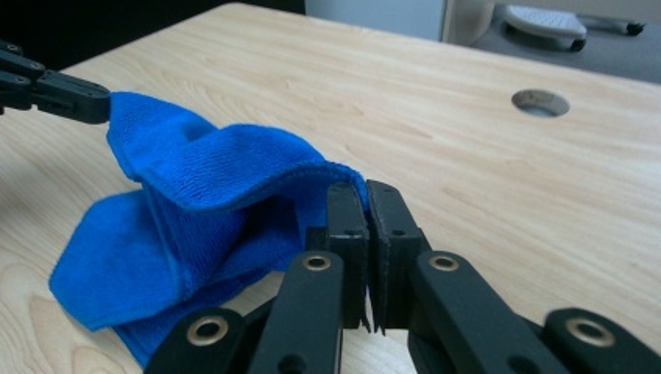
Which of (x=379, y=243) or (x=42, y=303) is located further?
(x=42, y=303)

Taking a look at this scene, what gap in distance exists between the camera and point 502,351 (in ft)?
0.156

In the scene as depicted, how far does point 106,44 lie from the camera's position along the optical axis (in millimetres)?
993

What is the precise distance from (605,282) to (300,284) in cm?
21.2

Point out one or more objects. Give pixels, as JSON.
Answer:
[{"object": "cloth", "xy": [211, 178]}]

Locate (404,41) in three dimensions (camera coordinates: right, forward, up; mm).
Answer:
(99, 446, 192)

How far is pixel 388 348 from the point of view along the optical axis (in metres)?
0.178

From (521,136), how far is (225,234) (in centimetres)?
25.4

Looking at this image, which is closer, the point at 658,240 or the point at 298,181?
the point at 298,181

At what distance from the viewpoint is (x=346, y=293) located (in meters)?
0.079

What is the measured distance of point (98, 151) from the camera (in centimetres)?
32.4

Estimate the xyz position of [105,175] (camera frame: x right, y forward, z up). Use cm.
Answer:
(-19.9, 29.8, 1.0)

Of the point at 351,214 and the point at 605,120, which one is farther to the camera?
the point at 605,120

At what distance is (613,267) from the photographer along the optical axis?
199 millimetres

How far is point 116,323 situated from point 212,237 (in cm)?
6.5

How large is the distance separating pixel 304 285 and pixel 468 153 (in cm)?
25.2

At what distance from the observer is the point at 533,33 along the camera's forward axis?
1619 millimetres

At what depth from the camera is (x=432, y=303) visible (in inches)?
2.41
